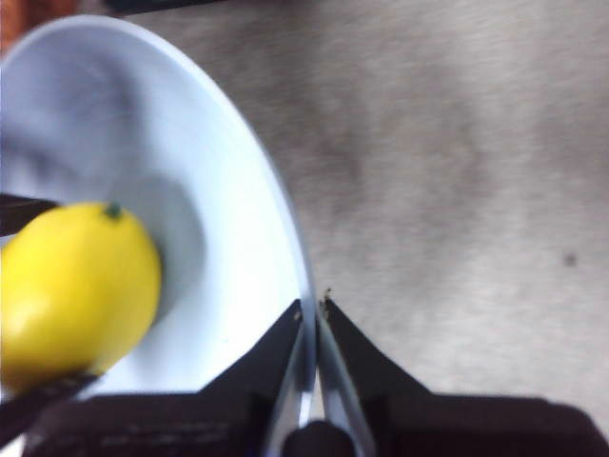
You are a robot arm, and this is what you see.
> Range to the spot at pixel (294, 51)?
about 22.5 cm
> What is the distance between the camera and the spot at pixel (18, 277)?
about 15.1 cm
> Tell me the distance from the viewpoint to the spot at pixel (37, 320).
about 14.8 cm
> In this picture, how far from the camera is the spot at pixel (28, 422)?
about 14.2 cm
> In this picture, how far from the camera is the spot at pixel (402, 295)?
about 20.8 cm
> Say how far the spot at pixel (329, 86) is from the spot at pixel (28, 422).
about 18.7 cm
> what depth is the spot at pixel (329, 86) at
about 21.7 cm
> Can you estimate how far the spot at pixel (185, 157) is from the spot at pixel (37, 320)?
about 7.7 cm
